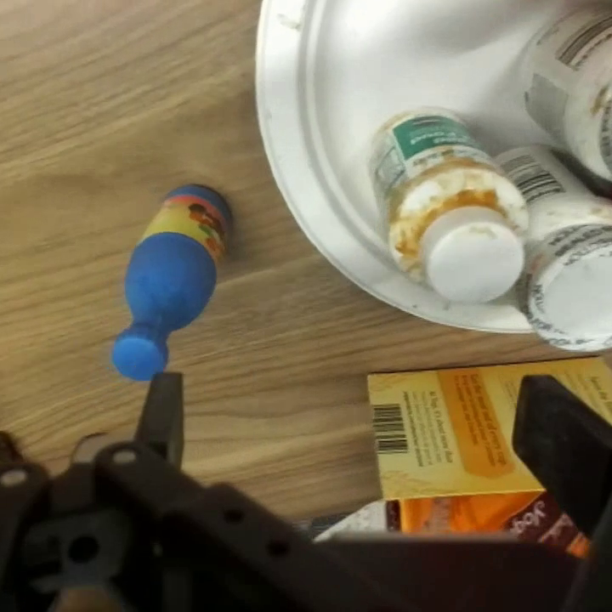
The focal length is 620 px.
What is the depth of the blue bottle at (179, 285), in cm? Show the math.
Actual span ≈ 3.0 cm
Endpoints: (128, 269), (210, 296)
Span in pixels = √((210 − 128)² + (296 − 269)²) = 86 px
Depth = focal length × actual span / span in pixels = 620 × 3.0 / 86 = 21.6 cm
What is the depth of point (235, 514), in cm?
9.2
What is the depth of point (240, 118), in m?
0.254
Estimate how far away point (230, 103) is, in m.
0.252
